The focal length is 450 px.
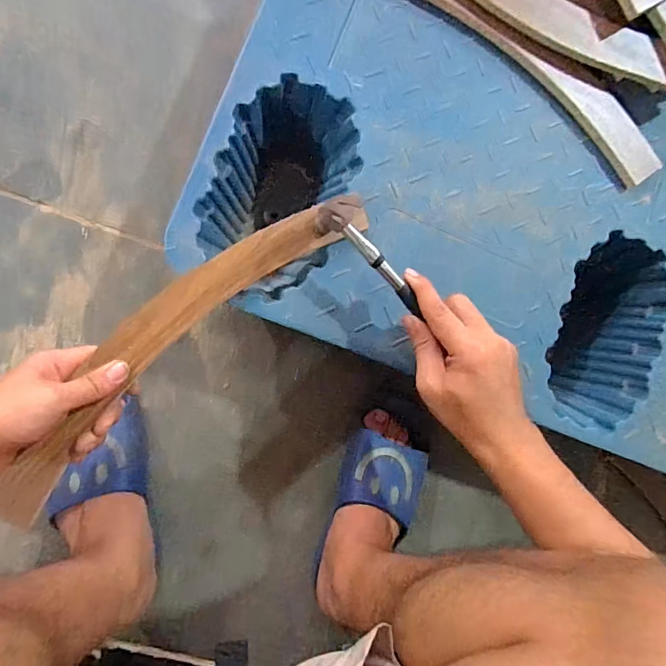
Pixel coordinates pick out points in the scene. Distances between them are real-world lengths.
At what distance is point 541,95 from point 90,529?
0.688 m

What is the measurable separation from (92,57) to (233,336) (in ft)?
1.286

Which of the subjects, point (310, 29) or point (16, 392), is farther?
point (310, 29)

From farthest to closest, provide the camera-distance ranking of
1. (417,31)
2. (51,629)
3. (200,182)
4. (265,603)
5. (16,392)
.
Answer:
1. (265,603)
2. (417,31)
3. (200,182)
4. (16,392)
5. (51,629)

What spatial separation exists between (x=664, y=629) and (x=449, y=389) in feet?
0.734

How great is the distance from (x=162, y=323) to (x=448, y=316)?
0.266 metres

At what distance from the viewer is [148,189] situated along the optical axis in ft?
1.850

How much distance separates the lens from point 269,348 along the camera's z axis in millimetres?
591

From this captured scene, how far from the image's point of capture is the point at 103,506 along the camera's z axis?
49.4 cm

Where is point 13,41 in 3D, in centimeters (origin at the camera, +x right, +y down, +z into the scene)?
(-39.3, -35.9, 53.5)

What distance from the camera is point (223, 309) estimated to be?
57.6cm

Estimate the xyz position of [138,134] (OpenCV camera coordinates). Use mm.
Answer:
(-245, -251, 554)

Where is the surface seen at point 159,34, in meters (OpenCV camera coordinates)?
(-0.225, -0.388, 0.566)

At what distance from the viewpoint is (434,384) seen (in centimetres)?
40.2

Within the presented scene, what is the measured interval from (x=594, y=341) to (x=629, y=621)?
0.483 metres

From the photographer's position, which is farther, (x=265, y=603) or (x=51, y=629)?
(x=265, y=603)

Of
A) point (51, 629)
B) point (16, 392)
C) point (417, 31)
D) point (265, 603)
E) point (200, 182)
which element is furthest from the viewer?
point (265, 603)

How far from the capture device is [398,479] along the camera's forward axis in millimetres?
569

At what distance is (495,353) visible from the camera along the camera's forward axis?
1.280ft

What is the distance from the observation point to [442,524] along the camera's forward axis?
0.636m

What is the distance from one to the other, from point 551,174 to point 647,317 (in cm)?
22.1

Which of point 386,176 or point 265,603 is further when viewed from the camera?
point 265,603

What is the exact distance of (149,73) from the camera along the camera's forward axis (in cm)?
56.3
